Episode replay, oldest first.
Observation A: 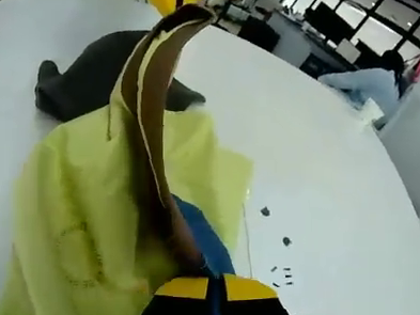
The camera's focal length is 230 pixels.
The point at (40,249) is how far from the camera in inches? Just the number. 3.7
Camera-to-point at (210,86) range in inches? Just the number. 11.1
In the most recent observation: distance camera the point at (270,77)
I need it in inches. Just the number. 16.1
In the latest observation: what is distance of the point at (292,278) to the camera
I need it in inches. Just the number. 6.2
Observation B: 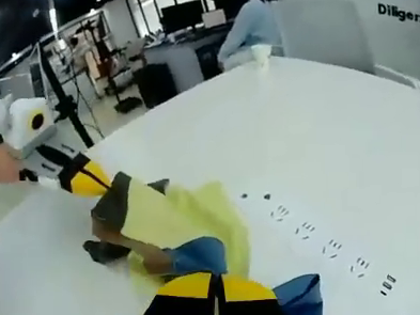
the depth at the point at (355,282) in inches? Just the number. 6.9
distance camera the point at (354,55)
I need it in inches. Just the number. 31.9
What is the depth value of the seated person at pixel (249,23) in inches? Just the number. 63.0
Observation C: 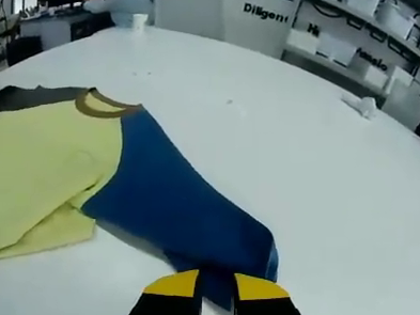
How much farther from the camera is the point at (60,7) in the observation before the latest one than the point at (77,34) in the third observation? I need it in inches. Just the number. 81.6
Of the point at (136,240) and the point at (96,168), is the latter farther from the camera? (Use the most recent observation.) yes
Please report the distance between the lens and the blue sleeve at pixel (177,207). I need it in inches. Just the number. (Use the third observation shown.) 8.9
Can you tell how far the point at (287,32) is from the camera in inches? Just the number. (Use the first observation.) 76.3
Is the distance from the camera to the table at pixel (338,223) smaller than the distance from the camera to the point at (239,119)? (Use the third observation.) yes
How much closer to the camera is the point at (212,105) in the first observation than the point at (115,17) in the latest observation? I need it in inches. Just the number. 56.2
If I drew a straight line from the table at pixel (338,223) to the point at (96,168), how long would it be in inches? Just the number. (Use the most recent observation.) 12.0
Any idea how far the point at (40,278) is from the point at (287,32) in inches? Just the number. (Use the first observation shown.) 96.4
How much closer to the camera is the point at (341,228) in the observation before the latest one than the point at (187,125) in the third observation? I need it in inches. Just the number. 4.5
